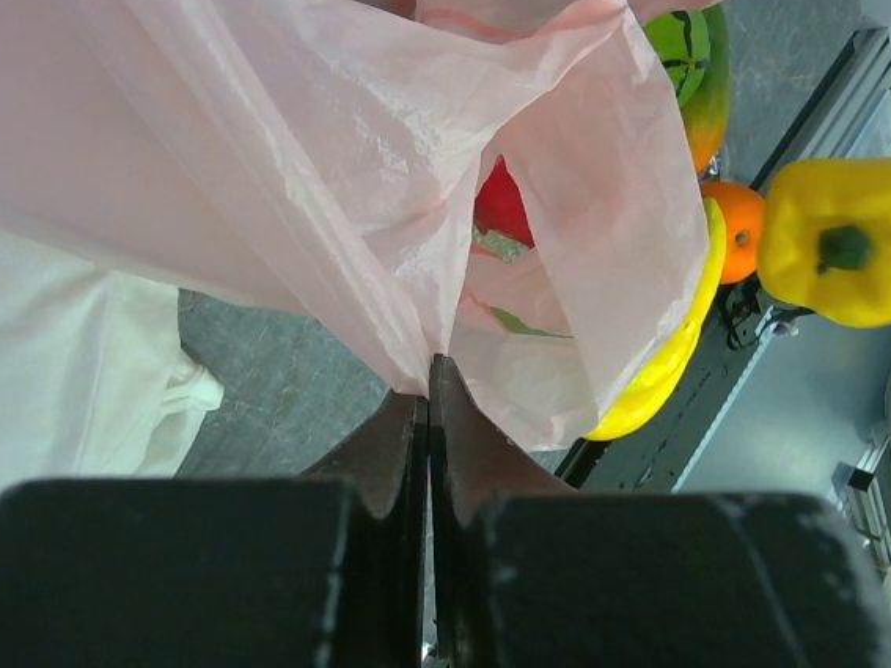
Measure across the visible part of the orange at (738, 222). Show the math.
True size ≈ 6.7 cm
Edges: (730, 183), (750, 274)
Size in pixels = √((750 - 730)² + (274 - 183)²) = 93 px
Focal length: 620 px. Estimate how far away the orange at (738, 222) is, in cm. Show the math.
Depth = focal length · true size / size in pixels = 620 · 6.7 / 93 = 44.7 cm
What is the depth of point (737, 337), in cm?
57.4
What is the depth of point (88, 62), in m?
0.15
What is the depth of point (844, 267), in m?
0.26
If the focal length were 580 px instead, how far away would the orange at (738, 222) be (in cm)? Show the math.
Depth = focal length · true size / size in pixels = 580 · 6.7 / 93 = 41.8 cm
